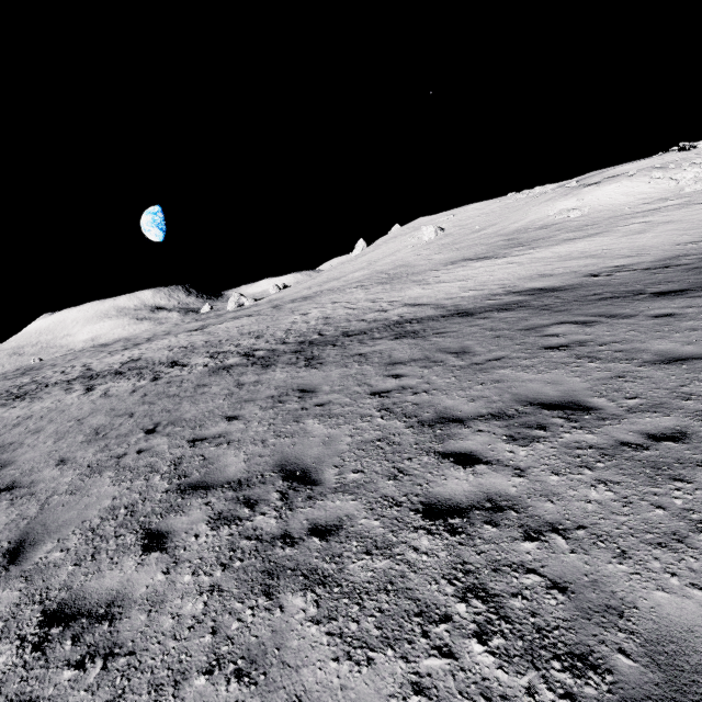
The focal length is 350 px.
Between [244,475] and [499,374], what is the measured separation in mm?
5217

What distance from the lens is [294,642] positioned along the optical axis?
279cm

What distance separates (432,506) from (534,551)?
109cm

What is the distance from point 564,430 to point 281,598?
3.99 meters

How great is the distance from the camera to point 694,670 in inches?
80.7

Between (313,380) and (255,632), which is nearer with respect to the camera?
(255,632)

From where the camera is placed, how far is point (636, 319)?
8461 millimetres

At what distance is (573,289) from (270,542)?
1473 cm

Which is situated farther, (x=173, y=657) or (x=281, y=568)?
(x=281, y=568)

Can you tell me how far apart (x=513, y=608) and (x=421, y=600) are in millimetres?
694

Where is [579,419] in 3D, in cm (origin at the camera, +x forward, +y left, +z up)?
(488, -318, -95)

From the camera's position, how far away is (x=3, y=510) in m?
6.50

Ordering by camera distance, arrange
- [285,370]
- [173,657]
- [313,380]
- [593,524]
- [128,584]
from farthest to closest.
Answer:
[285,370]
[313,380]
[128,584]
[593,524]
[173,657]

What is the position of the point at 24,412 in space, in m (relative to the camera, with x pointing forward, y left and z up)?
(16.56, 15.40, -2.92)

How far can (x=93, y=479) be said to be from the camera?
6887 mm

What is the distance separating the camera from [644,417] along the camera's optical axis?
4570 mm

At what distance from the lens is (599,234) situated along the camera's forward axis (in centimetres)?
2536

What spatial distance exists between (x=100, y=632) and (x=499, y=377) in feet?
22.4

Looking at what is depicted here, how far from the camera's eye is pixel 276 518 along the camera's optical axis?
4.36m

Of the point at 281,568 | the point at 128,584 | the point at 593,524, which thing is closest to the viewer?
the point at 593,524

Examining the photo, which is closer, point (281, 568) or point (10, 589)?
point (281, 568)

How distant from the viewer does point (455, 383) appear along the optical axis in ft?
23.9

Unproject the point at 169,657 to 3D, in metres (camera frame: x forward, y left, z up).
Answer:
(2.91, 1.51, -2.54)
